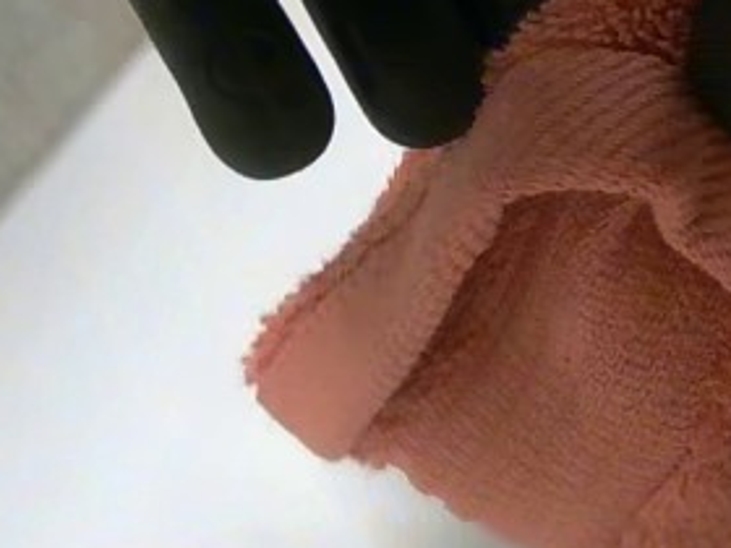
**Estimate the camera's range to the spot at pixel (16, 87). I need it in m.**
0.604 m

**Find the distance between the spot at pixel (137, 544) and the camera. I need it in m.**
0.321 m

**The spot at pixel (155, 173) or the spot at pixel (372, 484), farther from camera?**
the spot at pixel (155, 173)

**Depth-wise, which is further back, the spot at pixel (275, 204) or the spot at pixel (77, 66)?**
the spot at pixel (77, 66)

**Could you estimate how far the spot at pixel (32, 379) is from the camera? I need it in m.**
0.440 m

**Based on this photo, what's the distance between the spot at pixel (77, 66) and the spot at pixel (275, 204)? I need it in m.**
0.284 m

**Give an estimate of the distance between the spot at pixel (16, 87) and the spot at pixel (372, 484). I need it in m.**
0.421 m

